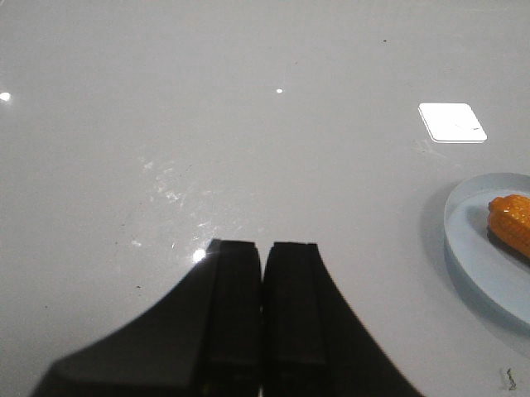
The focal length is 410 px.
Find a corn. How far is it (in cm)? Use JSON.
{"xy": [508, 221], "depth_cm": 38.3}
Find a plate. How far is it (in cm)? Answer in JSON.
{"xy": [499, 273], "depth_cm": 38.4}
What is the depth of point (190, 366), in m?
0.065
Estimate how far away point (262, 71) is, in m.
0.588
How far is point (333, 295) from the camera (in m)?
0.092
